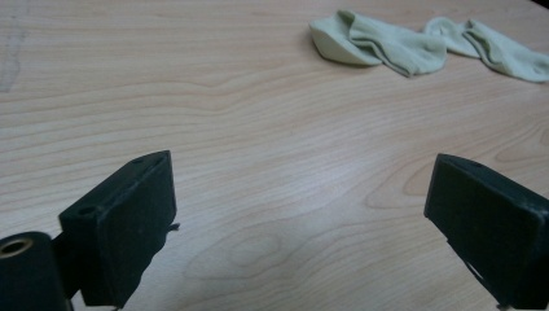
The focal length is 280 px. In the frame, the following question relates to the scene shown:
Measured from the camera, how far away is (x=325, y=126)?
0.626 feet

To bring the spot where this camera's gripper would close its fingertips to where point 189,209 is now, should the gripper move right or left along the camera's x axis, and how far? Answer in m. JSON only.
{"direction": "left", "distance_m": 0.051}

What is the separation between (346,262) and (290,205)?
3.8cm

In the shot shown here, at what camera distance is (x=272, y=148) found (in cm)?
17.0

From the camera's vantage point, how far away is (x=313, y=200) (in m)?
0.151

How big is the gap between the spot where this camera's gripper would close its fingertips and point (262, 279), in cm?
4.9

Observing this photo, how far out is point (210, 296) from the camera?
11.3 cm

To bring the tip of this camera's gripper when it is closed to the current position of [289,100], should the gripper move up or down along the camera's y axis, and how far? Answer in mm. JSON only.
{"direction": "up", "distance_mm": 47}

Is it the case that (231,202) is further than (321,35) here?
No

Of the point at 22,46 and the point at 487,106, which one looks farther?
the point at 487,106

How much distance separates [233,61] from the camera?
0.224 metres

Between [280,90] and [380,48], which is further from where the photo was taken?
[380,48]

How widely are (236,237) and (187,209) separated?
0.028 meters

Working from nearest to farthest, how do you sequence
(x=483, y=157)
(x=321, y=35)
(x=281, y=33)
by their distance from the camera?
(x=483, y=157) → (x=321, y=35) → (x=281, y=33)

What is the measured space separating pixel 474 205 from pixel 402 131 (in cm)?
13.4

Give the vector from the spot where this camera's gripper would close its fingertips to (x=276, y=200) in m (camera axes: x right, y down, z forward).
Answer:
(-0.009, 0.016, 0.034)

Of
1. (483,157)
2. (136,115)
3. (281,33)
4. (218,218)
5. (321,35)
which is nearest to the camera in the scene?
(218,218)

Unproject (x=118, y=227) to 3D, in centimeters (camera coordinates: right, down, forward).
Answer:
(-3.5, 1.6, 6.3)

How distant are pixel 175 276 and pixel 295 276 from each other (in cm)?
5.1

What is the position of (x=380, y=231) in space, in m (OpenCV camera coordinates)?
(0.055, 0.039, 0.146)

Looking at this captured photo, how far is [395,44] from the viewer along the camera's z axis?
26.1cm

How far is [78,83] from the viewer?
18.1 centimetres

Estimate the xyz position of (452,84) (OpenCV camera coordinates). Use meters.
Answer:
(0.163, -0.065, 0.256)

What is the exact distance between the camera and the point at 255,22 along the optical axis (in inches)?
10.85

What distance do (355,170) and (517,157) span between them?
0.434 ft

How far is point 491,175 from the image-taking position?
0.076 m
